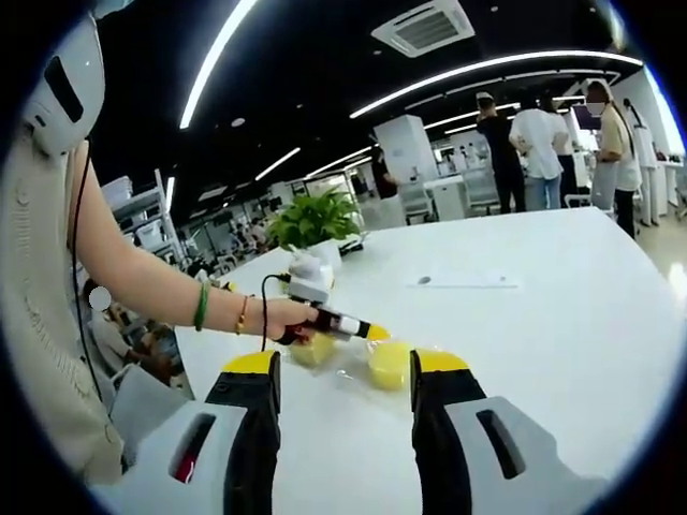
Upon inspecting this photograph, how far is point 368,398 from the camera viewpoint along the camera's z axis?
28.8cm

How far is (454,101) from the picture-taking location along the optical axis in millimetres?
4308

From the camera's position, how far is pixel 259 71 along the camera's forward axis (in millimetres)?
1899

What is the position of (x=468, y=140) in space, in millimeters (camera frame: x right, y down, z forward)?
(3155, -2906, 4649)

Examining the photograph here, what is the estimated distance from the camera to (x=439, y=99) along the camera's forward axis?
423.6cm

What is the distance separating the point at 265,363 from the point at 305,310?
0.237 meters

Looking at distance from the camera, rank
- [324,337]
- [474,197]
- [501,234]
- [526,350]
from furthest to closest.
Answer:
[474,197] → [501,234] → [324,337] → [526,350]

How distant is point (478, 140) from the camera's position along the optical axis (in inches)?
174.69

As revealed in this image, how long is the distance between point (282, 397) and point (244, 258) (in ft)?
18.402

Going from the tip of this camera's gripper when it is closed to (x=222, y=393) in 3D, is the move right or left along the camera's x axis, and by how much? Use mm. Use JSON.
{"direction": "left", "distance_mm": 60}

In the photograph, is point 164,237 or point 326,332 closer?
point 326,332

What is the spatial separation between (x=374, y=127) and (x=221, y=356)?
583.7 centimetres

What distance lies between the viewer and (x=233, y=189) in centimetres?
525.5

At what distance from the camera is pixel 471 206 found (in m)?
2.919

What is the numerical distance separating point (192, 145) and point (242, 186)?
8.224 ft

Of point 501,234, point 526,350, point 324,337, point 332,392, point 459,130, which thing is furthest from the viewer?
point 459,130

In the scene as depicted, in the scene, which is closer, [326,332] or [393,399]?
[393,399]

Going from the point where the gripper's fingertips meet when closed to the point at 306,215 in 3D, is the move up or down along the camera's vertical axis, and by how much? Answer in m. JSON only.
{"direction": "up", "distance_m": 0.198}

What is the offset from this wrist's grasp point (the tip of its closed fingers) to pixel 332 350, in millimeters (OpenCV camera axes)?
(-38, 142, 304)

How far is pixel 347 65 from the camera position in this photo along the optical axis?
2325 millimetres

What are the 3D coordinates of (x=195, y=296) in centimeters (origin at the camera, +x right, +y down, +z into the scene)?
(-20.7, 6.0, 26.1)

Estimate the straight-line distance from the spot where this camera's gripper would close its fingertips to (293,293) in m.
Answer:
0.222

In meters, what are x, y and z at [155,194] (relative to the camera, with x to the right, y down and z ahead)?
(-1.980, -0.612, 1.681)

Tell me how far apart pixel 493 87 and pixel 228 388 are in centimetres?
630.6

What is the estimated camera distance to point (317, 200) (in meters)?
0.840

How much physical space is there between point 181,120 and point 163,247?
150.5cm
